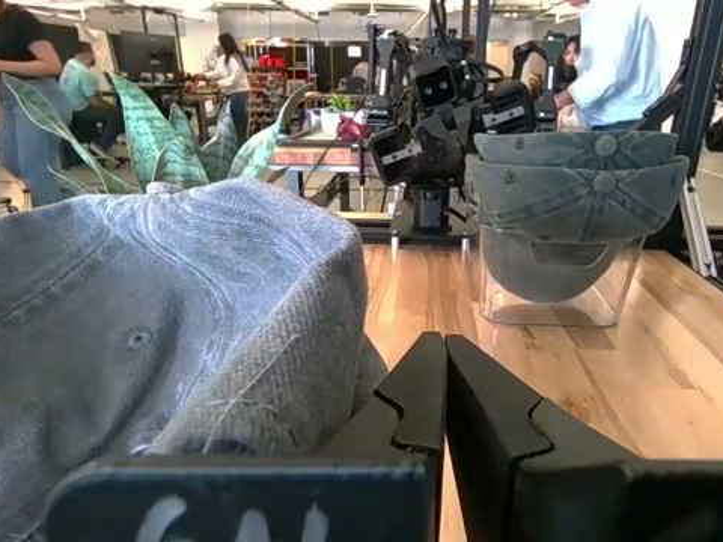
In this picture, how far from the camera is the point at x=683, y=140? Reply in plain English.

In this image, the depth of the point at x=683, y=140 is roughly 65.7 centimeters.

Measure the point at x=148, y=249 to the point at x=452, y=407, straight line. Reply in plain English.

The direct distance between the point at x=148, y=249 and the point at x=452, y=407 works out to 15.2 centimeters.

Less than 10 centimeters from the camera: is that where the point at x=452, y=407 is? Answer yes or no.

Yes.

